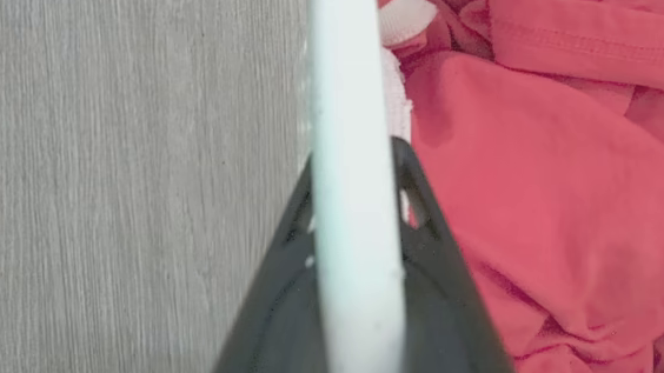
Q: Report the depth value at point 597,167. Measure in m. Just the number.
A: 0.178
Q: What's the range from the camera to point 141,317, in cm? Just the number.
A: 44.3
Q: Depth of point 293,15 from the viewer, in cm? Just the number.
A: 41.9
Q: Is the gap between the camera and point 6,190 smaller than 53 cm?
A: Yes.
